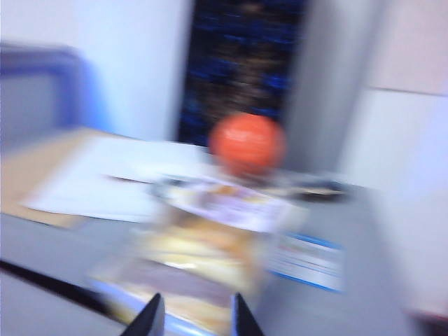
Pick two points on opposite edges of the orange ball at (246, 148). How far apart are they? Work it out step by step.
Real span ≈ 7.0 cm
Opposite edges: (244, 113), (249, 174)
Span in pixels = √((249 − 244)² + (174 − 113)²) = 61 px
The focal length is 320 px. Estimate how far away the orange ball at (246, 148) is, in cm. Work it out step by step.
Distance = focal length × real span ÷ span in pixels = 320 × 7.0 ÷ 61 = 36.7 cm
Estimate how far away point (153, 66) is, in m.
0.737
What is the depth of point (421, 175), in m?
0.536
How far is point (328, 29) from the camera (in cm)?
65.0
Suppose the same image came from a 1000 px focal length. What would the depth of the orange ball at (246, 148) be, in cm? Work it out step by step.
Distance = focal length × real span ÷ span in pixels = 1000 × 7.0 ÷ 61 = 114.8 cm
